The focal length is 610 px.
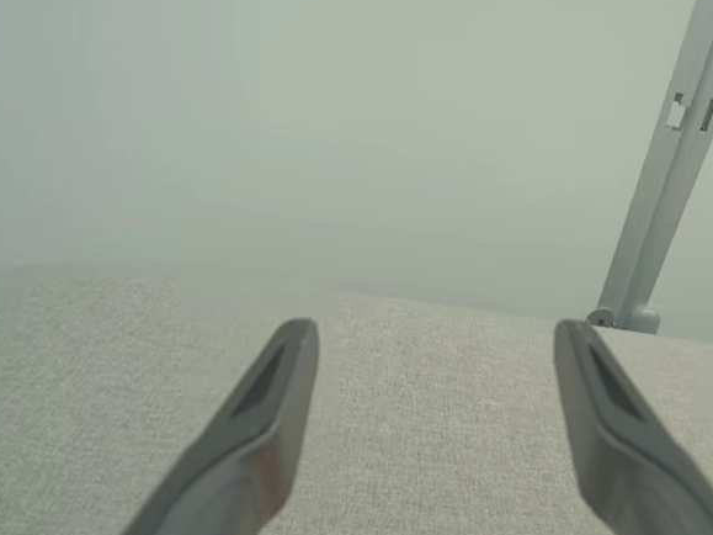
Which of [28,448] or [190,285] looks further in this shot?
[190,285]

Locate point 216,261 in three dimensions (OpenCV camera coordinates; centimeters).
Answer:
(-17.0, -0.7, 76.0)

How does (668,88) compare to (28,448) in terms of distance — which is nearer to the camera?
(28,448)

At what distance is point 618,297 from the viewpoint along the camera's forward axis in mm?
720

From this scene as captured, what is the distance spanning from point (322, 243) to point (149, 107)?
0.238m

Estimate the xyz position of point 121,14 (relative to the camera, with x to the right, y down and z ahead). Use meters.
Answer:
(-0.238, -0.258, 0.651)

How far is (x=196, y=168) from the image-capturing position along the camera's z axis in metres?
0.713

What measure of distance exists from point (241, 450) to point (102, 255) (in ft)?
2.496

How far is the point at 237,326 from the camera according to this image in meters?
0.374

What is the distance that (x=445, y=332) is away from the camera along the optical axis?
395mm

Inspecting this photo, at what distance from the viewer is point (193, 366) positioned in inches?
13.07

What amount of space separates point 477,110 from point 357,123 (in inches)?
5.11

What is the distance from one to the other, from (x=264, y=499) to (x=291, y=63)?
0.623 m

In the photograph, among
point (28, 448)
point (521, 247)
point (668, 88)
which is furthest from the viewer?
point (521, 247)

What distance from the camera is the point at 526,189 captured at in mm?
674

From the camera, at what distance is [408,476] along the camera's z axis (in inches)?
10.47

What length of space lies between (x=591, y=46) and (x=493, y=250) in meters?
0.244

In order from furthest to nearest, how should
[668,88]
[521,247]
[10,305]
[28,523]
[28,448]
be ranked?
[521,247]
[668,88]
[10,305]
[28,448]
[28,523]

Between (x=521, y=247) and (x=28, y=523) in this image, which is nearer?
(x=28, y=523)

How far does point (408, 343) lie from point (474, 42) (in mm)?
379

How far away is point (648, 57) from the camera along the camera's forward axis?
600 mm

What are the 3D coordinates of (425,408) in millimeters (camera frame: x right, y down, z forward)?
(37, 74, 311)

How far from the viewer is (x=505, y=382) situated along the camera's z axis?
1.113 feet
